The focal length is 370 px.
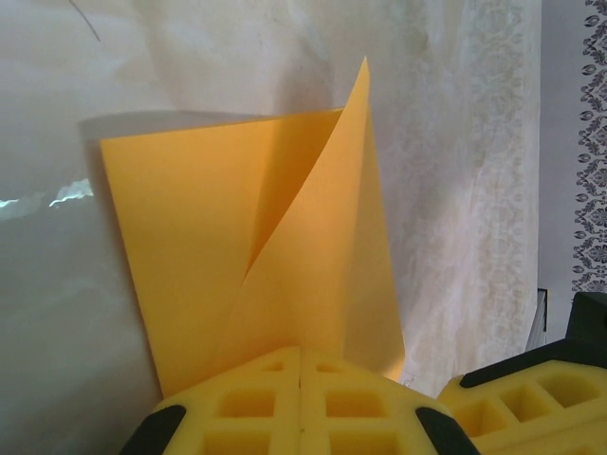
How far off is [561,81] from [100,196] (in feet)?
2.097

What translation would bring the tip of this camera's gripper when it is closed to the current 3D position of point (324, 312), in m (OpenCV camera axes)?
(0.007, -0.011, 0.013)

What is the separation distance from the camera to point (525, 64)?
0.366 meters

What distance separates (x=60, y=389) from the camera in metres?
0.060

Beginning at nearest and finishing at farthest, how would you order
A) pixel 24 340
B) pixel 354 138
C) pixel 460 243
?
pixel 24 340, pixel 354 138, pixel 460 243

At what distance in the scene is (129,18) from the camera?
0.212 ft

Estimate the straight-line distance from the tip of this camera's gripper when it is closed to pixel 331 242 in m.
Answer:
0.035

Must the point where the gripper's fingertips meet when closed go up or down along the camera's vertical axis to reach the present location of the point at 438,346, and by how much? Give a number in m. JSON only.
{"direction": "down", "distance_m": 0.029}

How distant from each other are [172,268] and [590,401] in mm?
89

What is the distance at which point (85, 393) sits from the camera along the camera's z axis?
0.063 meters

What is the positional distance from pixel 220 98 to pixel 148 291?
1.70 inches

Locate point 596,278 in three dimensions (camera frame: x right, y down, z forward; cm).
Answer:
(47.6, 7.6, 58.7)

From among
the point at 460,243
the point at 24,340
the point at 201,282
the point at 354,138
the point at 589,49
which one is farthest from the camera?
the point at 589,49

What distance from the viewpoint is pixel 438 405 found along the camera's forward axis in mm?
64

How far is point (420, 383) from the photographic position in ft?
0.606

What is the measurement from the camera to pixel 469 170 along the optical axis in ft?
0.762

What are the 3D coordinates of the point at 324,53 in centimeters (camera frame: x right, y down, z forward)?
(0.8, -5.2, 10.9)

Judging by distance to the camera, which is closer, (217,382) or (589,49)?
(217,382)

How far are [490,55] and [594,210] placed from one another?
17.39 inches

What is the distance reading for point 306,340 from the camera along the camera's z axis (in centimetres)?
10.2

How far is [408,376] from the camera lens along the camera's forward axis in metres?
0.172

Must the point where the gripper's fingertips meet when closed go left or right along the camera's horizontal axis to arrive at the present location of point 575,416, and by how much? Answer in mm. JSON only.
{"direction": "right", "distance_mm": 54}

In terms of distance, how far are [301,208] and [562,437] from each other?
0.238 feet

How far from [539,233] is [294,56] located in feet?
2.101

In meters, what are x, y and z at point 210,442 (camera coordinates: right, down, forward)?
(-0.014, 0.033, 0.058)

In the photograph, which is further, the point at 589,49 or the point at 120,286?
the point at 589,49

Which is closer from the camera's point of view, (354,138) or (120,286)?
(120,286)
